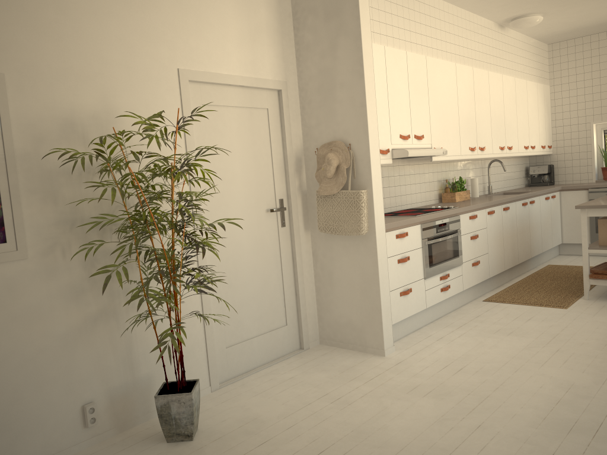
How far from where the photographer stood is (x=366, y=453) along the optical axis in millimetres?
2460

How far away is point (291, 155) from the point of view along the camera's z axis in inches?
154

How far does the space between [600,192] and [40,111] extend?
6455 millimetres

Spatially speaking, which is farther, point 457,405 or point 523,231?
point 523,231

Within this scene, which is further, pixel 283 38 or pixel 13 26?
pixel 283 38

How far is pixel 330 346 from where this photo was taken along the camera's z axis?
13.4 ft

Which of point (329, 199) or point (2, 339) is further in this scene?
point (329, 199)

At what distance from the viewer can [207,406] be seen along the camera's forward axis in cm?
315

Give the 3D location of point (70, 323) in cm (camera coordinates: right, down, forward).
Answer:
(-119, 51, 269)

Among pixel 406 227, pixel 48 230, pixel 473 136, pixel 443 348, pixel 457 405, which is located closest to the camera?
pixel 48 230

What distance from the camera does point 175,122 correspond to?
10.4 feet

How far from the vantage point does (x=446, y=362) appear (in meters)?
3.52

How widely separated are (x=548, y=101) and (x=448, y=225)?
155 inches

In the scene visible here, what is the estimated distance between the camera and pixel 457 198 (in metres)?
5.53

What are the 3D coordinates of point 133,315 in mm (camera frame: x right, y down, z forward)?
(-955, 517, 2957)

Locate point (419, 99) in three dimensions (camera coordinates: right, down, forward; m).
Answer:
(1.03, -1.11, 4.68)

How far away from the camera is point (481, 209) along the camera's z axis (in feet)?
16.8

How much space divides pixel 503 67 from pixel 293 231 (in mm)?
3802

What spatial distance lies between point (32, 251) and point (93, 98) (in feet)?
2.82

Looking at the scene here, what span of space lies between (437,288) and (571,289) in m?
1.66

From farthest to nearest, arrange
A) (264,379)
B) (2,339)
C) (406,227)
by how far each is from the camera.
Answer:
(406,227) > (264,379) > (2,339)

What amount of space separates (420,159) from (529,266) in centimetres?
210

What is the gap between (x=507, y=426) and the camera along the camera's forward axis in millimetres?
2603
